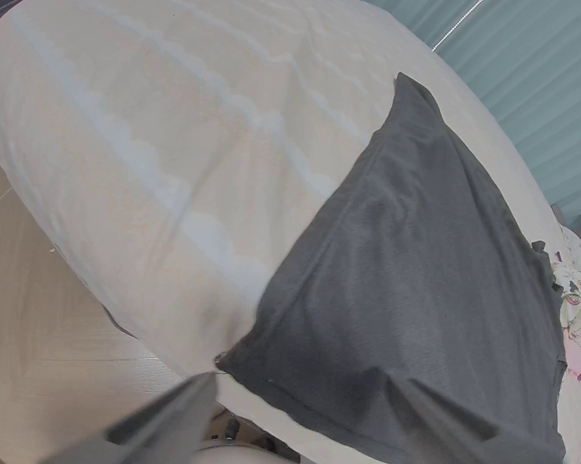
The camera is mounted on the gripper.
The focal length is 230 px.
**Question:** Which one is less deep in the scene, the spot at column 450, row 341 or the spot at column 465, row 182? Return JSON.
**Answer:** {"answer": "spot at column 450, row 341"}

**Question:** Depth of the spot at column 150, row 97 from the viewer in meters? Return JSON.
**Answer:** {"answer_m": 0.121}

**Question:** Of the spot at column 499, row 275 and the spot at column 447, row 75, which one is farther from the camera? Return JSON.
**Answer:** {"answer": "spot at column 447, row 75"}

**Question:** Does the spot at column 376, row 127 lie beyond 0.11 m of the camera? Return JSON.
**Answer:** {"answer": true}

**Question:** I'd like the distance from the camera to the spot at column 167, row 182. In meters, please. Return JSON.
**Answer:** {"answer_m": 0.106}

